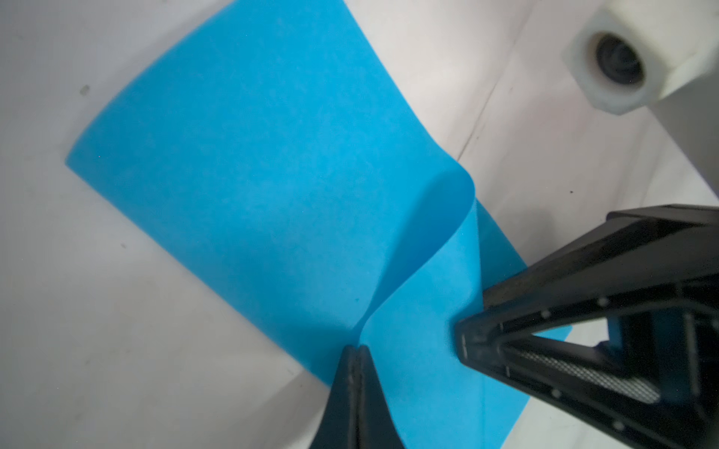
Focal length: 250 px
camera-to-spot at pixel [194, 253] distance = 3.2 inches
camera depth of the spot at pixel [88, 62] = 2.9 inches
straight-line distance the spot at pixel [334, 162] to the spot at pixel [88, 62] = 3.0 inches
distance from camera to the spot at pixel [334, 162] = 3.7 inches
